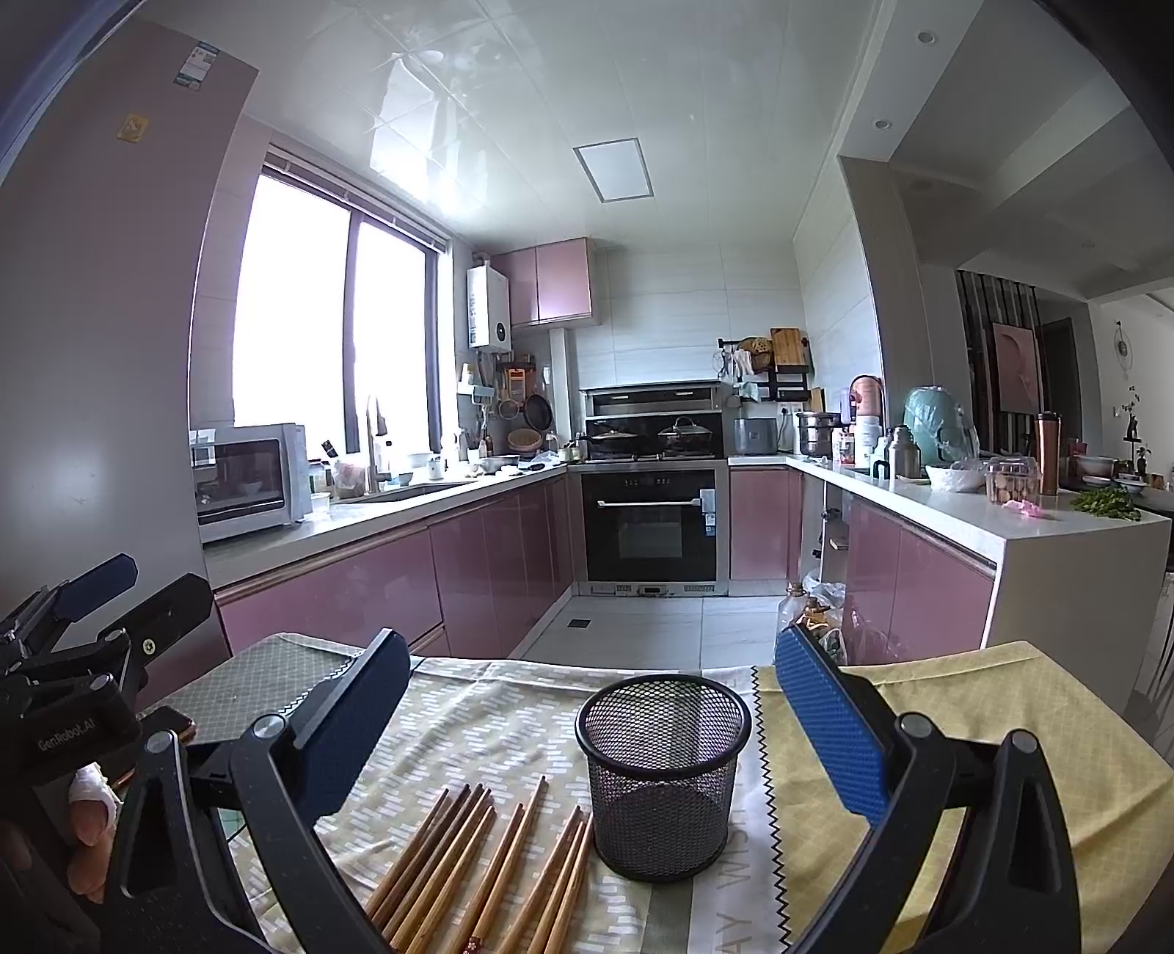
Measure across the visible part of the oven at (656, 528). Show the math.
Actual span ≈ 88.8 cm
Edges: (573, 528), (728, 528)
Span in the image = 728 - 573 = 155 px
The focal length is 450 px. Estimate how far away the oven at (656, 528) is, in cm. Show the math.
Distance from the camera = focal length · actual span / span in the image = 450 · 88.8 / 155 = 257.8 cm
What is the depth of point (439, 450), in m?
2.538
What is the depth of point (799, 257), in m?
2.440
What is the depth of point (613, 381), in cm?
298.1
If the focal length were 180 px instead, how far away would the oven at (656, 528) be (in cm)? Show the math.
Distance from the camera = focal length · actual span / span in the image = 180 · 88.8 / 155 = 103.1 cm
